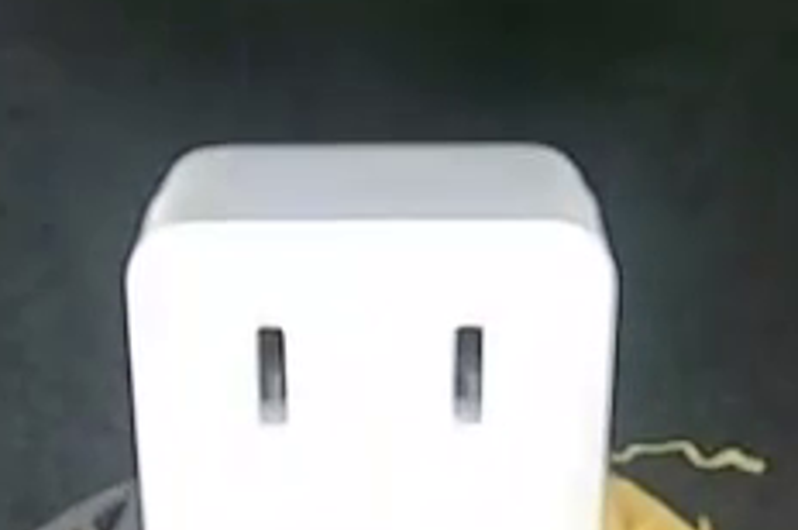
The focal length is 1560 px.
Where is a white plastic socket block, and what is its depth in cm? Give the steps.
Position in the image: (373, 325)
Opposite edges: (146, 523), (600, 523)
Span in the image = 600 - 146 = 454 px
Physical span ≈ 3.2 cm
Depth = focal length · physical span / span in the image = 1560 · 3.2 / 454 = 11.0 cm
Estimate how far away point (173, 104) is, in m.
0.146
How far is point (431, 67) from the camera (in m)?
0.146
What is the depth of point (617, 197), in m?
0.154
